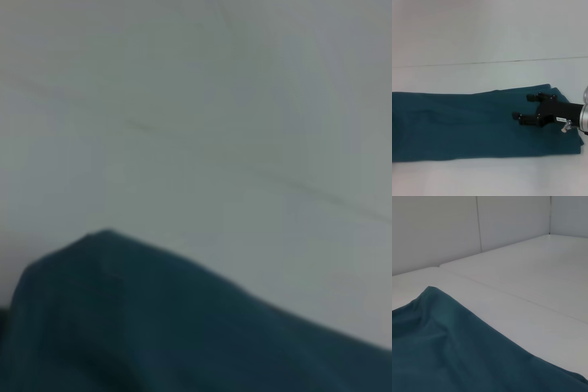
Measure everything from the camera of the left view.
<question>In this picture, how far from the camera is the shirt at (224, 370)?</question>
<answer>34.1 centimetres</answer>
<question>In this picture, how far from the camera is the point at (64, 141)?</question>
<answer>40.9 centimetres</answer>
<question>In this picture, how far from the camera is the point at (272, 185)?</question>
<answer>52.8 centimetres</answer>
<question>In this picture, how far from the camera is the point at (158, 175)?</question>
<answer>44.6 centimetres</answer>
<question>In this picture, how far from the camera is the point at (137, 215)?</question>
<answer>40.5 centimetres</answer>
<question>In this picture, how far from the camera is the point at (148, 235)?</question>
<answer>39.9 centimetres</answer>
